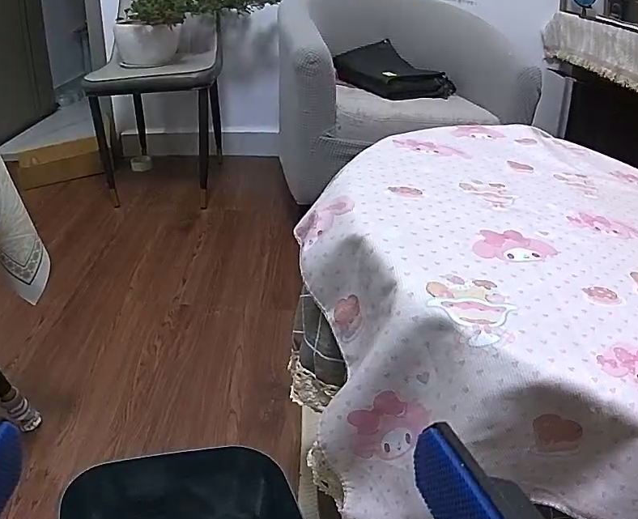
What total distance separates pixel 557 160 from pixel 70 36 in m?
3.10

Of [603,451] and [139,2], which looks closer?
[603,451]

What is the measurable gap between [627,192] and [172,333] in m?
0.89

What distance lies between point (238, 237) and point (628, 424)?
123.6 centimetres

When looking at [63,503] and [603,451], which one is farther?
[63,503]

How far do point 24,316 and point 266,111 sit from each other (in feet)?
3.95

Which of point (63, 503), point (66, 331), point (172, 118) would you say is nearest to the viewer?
point (63, 503)

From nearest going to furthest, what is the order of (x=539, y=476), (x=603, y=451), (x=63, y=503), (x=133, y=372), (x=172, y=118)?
1. (x=603, y=451)
2. (x=539, y=476)
3. (x=63, y=503)
4. (x=133, y=372)
5. (x=172, y=118)

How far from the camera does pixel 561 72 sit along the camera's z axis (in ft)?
5.31

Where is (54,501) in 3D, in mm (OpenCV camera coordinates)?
(-408, 392, 646)

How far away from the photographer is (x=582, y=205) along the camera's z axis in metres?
0.44

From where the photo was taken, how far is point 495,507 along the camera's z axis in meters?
0.08

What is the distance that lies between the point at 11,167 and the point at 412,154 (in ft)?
6.47

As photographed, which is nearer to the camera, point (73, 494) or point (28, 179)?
point (73, 494)

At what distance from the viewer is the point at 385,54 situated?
155.3cm

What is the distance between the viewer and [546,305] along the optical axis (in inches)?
11.56

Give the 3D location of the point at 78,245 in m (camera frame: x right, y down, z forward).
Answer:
(-0.689, -0.045, 1.314)

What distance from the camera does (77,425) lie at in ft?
2.58

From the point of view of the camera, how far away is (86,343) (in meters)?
0.97

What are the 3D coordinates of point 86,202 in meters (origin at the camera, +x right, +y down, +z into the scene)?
(-0.783, -0.202, 1.553)

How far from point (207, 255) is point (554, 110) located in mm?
1365

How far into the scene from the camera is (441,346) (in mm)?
281

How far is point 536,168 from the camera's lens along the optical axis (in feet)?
1.67
